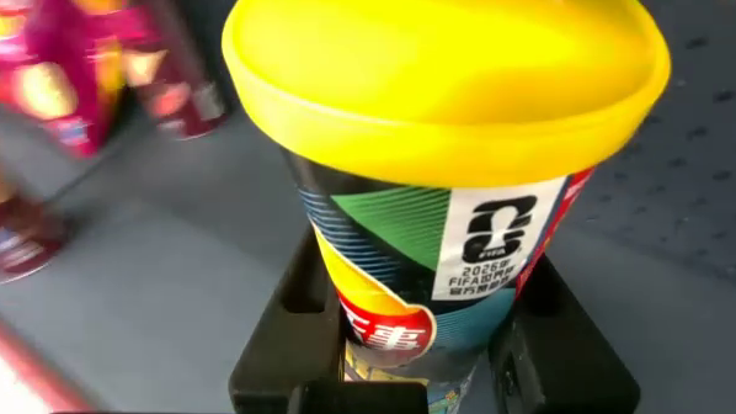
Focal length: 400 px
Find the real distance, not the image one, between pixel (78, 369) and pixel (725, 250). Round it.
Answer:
46 centimeters
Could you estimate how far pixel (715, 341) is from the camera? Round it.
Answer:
27 centimeters
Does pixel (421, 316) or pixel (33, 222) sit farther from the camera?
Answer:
Pixel (33, 222)
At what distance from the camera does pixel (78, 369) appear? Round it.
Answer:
29 centimeters
